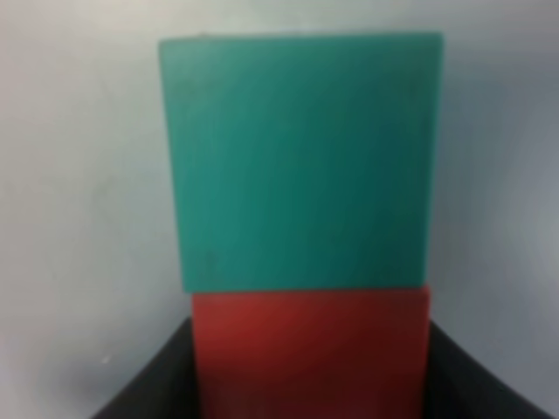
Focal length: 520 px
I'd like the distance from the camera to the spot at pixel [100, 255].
The camera is 4.7 inches from the spot at pixel [100, 255].

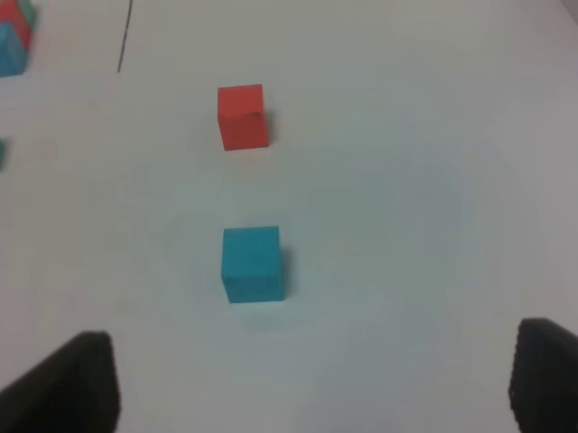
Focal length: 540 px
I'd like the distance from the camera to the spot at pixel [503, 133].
The camera is 18.4 inches from the spot at pixel [503, 133].

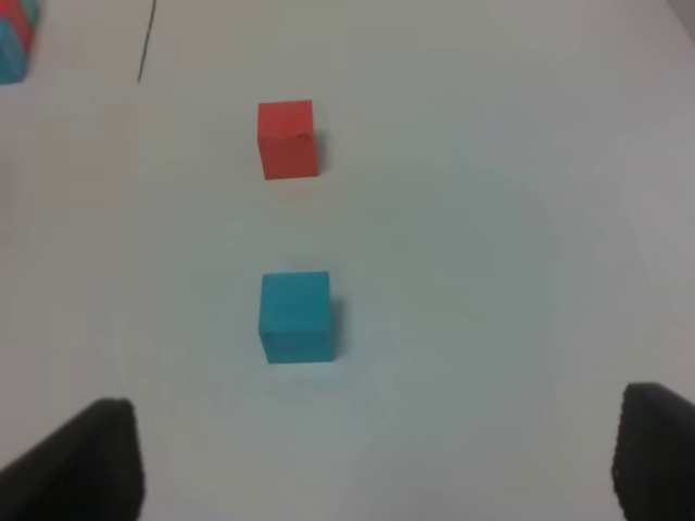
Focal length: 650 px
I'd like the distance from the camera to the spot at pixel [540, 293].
The camera is 16.0 inches from the spot at pixel [540, 293].

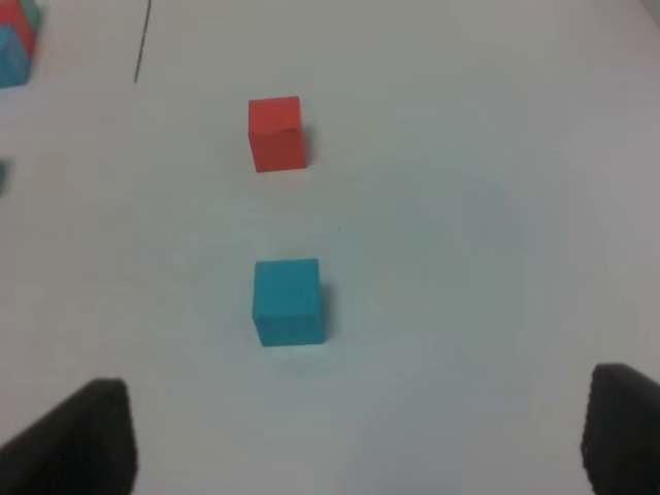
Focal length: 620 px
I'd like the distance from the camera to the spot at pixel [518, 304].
The camera is 15.4 inches from the spot at pixel [518, 304].

